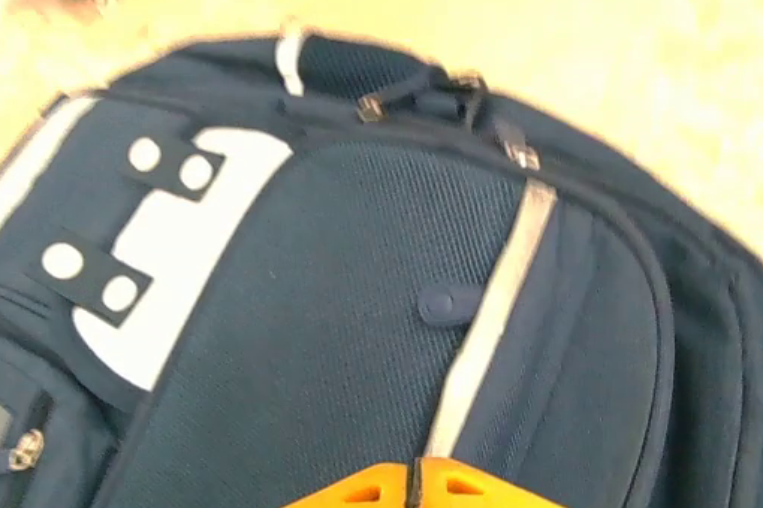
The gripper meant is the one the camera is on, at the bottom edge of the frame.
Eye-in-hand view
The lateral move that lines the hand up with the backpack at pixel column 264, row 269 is 5.3 cm left.
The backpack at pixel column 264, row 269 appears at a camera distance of 20.4 cm.
